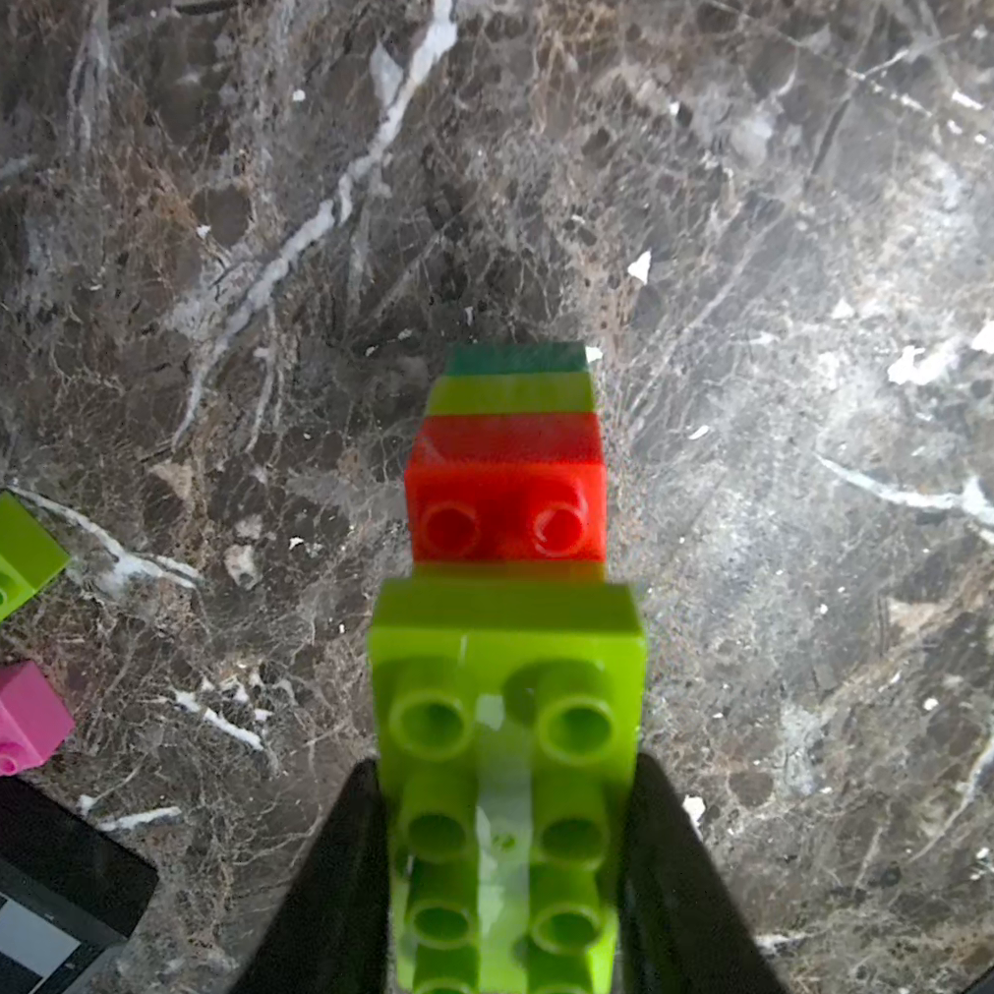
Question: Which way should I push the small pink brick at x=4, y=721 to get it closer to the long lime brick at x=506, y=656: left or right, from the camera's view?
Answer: right

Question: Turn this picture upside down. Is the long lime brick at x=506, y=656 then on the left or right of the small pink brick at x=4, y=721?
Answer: left

